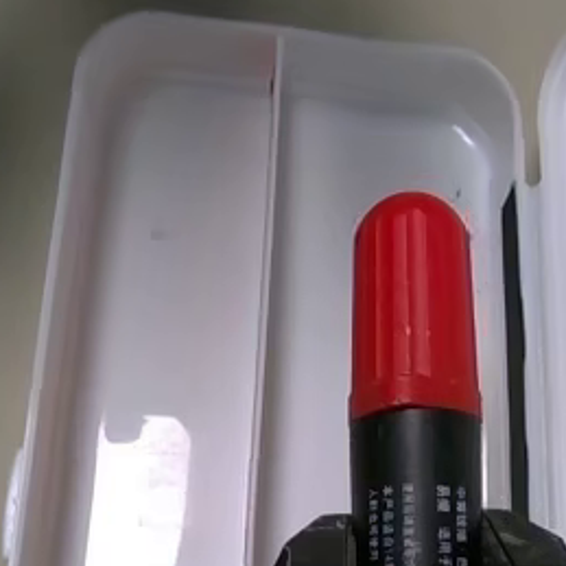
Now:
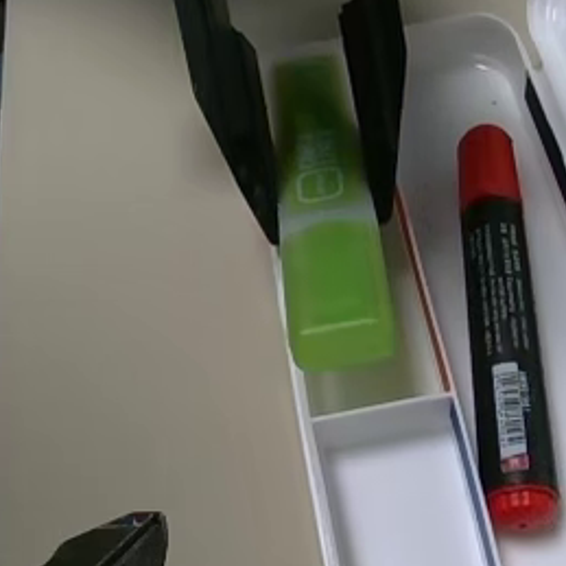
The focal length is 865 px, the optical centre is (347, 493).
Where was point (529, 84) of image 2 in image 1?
[513, 201]
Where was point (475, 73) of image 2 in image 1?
[441, 148]
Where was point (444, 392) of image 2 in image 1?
out of view
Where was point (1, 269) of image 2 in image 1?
out of view
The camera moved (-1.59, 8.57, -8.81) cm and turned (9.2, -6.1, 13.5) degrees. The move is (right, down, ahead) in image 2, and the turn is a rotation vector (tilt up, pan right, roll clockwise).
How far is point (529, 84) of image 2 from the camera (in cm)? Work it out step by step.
Match in image 1: (513, 201)
Lens distortion: small
With the camera's turn undone = (513, 201) rotated by (-9.2, 6.1, -13.5) degrees = (545, 303)
Shift in y = 303 − 84 = 219 px
Pixels from centre = 303 − 493 = -190 px
Depth = (focal length × move down − pixels from centre × move ahead) ÷ shift = (865 × 8.57 − (-190) × (-8.81)) ÷ 219 = (7413.05 − 1673.9) ÷ 219 = 5739.15 ÷ 219 = 26.2 cm
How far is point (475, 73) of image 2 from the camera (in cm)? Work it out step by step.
Match in image 1: (441, 148)
Lens distortion: small
With the camera's turn undone = (441, 148) rotated by (-9.2, 6.1, -13.5) degrees = (463, 274)
Shift in y = 274 − 73 = 201 px
Pixels from centre = 274 − 493 = -219 px
Depth = (focal length × move down − pixels from centre × move ahead) ÷ shift = (865 × 8.57 − (-219) × (-8.81)) ÷ 201 = (7413.05 − 1929.39) ÷ 201 = 5483.66 ÷ 201 = 27.3 cm
